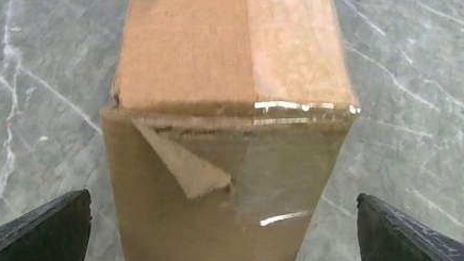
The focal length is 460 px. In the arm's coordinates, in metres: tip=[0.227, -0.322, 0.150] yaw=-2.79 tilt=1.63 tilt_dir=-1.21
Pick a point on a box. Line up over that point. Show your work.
Box: pixel (228, 119)
Spot straight below the gripper: (222, 200)
Error right in the image ≈ 0.000 m
Error up in the image ≈ -0.009 m (as if seen from straight overhead; perspective puts the point's pixel above the landing spot)
Image right, in the arm's axes = (cos(yaw), sin(yaw)) = (cos(-2.79), sin(-2.79)) = (-0.939, -0.344)
Image up, in the arm's axes = (-sin(yaw), cos(yaw)) = (0.344, -0.939)
Move = error right * image right + error up * image up = 0.000 * (-0.939, -0.344) + (-0.009) * (0.344, -0.939) = (-0.003, 0.008) m
New position = tip + move = (0.227, -0.322) + (-0.003, 0.008) = (0.224, -0.314) m
Distance to move = sqrt((-0.003)^2 + 0.008^2) = 0.009 m
Already lined up (within 0.02 m)? 0.009 < 0.02, so yes
